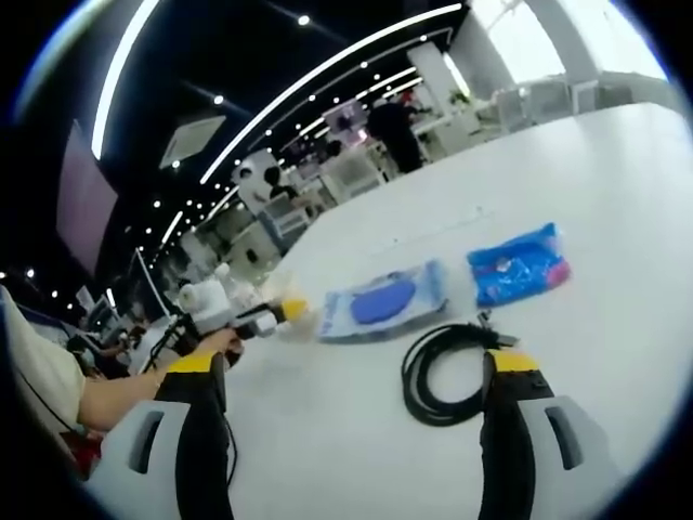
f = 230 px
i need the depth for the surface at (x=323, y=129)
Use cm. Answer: 505.5
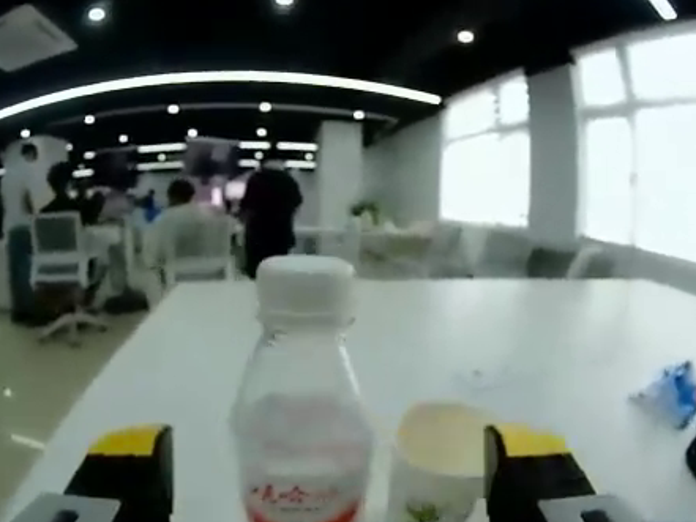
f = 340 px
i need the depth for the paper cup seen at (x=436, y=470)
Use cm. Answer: 13.0
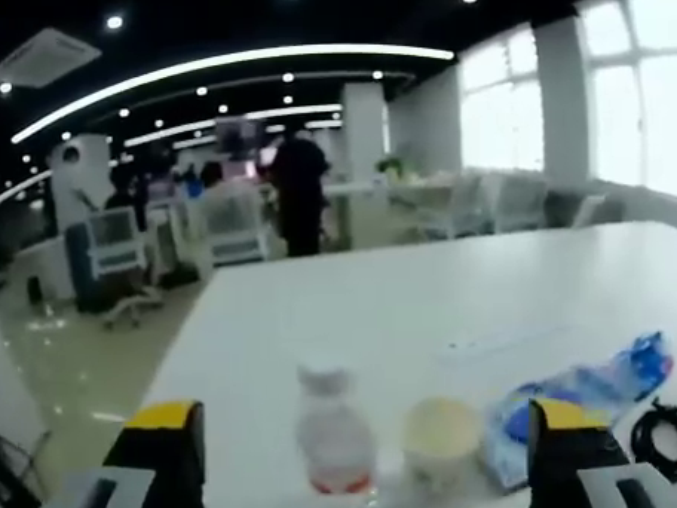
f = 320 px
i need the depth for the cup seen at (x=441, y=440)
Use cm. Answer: 20.6
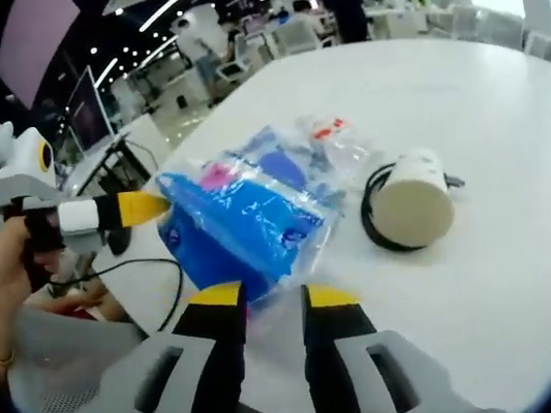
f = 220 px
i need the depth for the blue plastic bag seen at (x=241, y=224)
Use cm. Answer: 13.0
